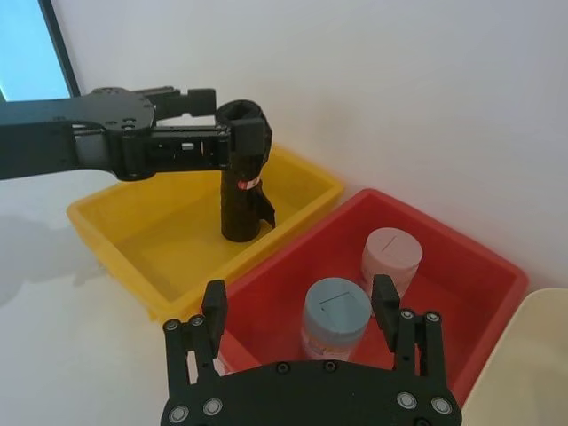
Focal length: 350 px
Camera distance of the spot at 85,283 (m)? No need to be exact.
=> 0.35 metres
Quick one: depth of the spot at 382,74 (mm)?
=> 342 millimetres
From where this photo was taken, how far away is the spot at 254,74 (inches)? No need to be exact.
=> 18 inches
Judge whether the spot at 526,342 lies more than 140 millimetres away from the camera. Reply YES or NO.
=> YES
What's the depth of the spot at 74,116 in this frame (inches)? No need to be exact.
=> 7 inches
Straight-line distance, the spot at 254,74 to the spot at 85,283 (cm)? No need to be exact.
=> 31 centimetres
